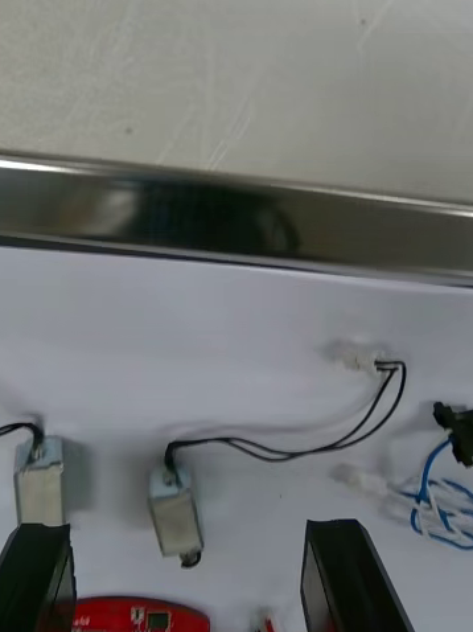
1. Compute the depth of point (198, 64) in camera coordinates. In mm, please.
About 97 millimeters.
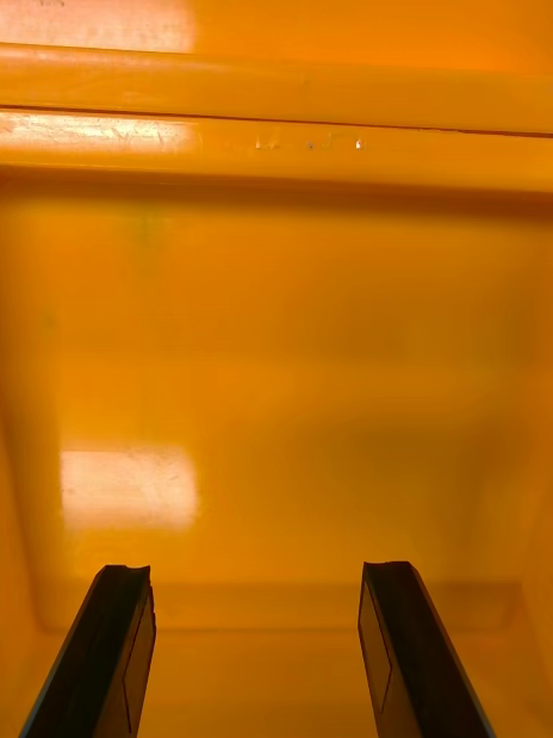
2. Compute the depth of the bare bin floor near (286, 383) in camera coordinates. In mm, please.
About 235 millimeters.
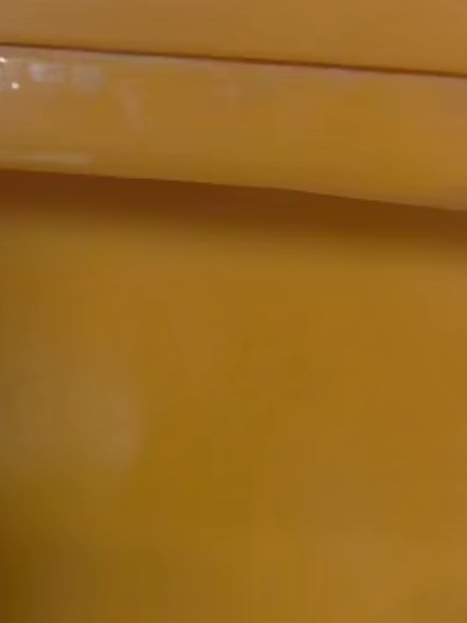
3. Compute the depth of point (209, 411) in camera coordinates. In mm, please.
About 187 millimeters.
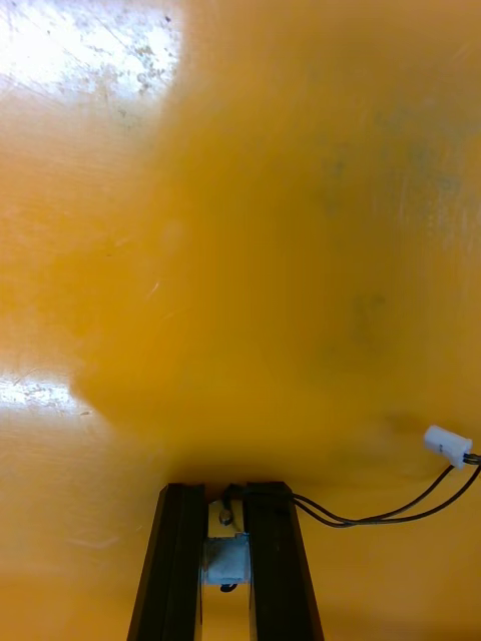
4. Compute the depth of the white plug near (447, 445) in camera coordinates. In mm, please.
About 88 millimeters.
